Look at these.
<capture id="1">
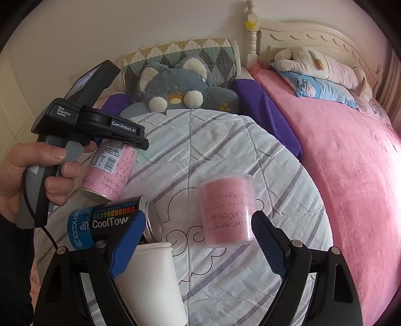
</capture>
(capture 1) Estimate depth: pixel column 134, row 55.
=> Along the camera's viewing axis, pixel column 134, row 55 is 68.9cm out.
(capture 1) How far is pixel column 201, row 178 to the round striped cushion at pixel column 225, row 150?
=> The distance from pixel column 201, row 178 to the round striped cushion at pixel column 225, row 150 is 6.5cm.
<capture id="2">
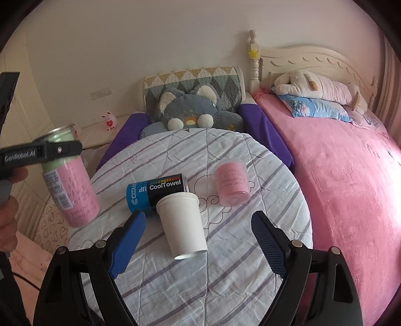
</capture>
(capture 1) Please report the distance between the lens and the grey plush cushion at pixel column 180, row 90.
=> The estimated depth of the grey plush cushion at pixel column 180, row 90 from the camera is 68.3cm.
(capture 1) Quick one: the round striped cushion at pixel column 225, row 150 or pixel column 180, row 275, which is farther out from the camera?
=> Comparing pixel column 180, row 275 with the round striped cushion at pixel column 225, row 150, the object at greater depth is the round striped cushion at pixel column 225, row 150.
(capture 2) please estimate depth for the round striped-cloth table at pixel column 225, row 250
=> The round striped-cloth table at pixel column 225, row 250 appears at a camera distance of 22.6cm.
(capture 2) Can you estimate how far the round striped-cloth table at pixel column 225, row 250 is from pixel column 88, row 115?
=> The distance separating pixel column 88, row 115 and the round striped-cloth table at pixel column 225, row 250 is roughly 170.4cm.
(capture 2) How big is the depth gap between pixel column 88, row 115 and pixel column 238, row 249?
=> Measured from the camera, pixel column 88, row 115 sits behind pixel column 238, row 249 by 100.3cm.
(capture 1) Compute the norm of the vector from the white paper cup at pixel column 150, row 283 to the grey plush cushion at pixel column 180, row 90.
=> The direct distance between the white paper cup at pixel column 150, row 283 and the grey plush cushion at pixel column 180, row 90 works out to 76.3cm.
